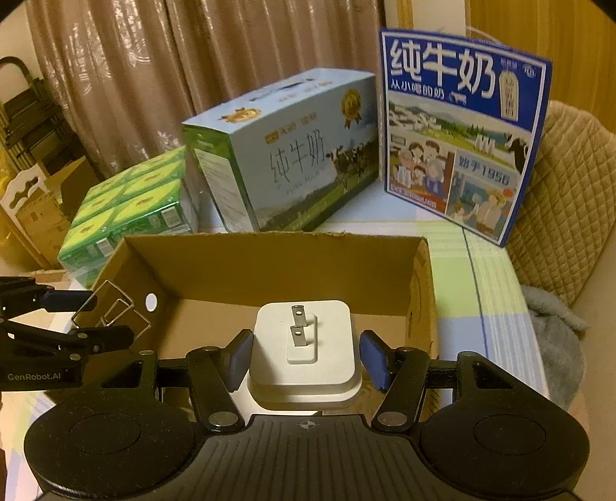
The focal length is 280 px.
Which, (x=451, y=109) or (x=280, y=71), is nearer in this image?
(x=451, y=109)

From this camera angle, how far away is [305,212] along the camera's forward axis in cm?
40.6

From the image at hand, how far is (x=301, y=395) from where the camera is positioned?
12.0 centimetres

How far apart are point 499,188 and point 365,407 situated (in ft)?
1.030

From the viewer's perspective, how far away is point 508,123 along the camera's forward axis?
243 mm

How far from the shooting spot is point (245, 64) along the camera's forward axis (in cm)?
103.0

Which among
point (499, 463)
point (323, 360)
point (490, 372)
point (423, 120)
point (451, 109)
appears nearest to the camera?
point (499, 463)

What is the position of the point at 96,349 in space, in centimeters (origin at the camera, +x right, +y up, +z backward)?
(-13.7, -5.3, -14.5)

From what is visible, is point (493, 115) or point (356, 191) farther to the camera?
point (356, 191)

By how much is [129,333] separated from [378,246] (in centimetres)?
21.1

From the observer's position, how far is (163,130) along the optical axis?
1.262m

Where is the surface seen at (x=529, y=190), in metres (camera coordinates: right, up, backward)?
(0.385, 0.133, -0.379)

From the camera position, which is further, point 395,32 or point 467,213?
point 467,213

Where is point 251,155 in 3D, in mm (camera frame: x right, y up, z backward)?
(-61, 120, -293)

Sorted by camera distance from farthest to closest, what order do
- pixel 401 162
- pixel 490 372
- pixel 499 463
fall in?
pixel 401 162 → pixel 490 372 → pixel 499 463

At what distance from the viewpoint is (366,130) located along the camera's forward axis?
0.415 m

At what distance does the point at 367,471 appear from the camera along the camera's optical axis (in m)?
0.042

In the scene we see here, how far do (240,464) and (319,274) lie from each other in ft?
0.800

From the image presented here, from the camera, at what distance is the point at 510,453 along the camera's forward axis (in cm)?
3.8

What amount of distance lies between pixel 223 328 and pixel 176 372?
0.275 metres

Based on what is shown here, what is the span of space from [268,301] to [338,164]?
0.732ft

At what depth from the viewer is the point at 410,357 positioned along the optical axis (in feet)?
0.291

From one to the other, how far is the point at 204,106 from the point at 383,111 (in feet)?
3.409
